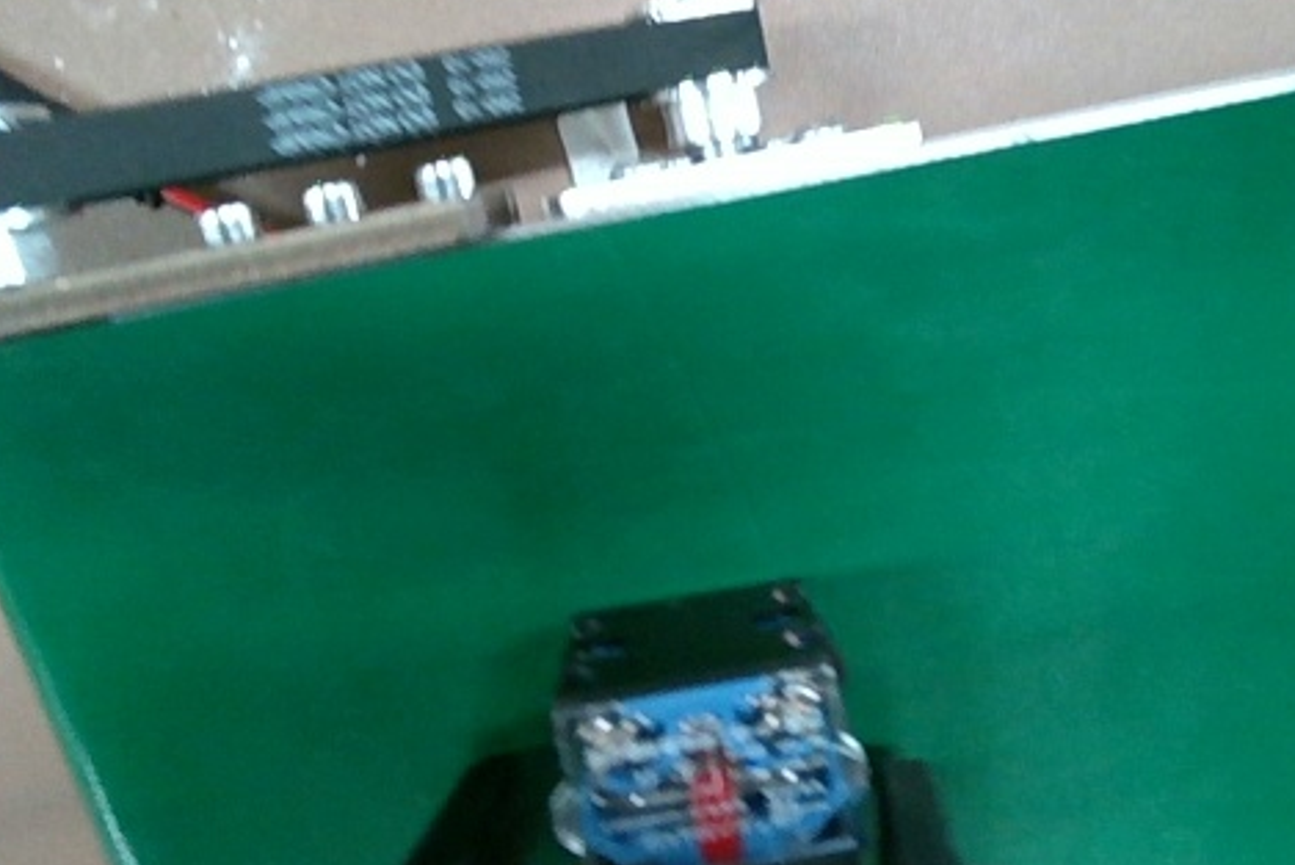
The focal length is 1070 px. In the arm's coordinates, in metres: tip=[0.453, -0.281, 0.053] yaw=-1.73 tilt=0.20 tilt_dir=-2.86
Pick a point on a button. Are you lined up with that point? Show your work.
Button: pixel (719, 833)
Going straight down, the gripper lands at: (698, 817)
Error right in the image: about 0.002 m
Error up in the image: about 0.024 m
Image right, in the arm's axes = (cos(yaw), sin(yaw)) = (cos(-1.73), sin(-1.73)) = (-0.159, -0.987)
Image up, in the arm's axes = (-sin(yaw), cos(yaw)) = (0.987, -0.159)
Move = error right * image right + error up * image up = 0.002 * (-0.159, -0.987) + 0.024 * (0.987, -0.159) = (0.023, -0.006) m
New position = tip + move = (0.453, -0.281) + (0.023, -0.006) = (0.476, -0.287) m
Length of the move = sqrt(0.023^2 + (-0.006)^2) = 0.024 m
Lined up (within 0.02 m)? 0.024 >= 0.02, so no
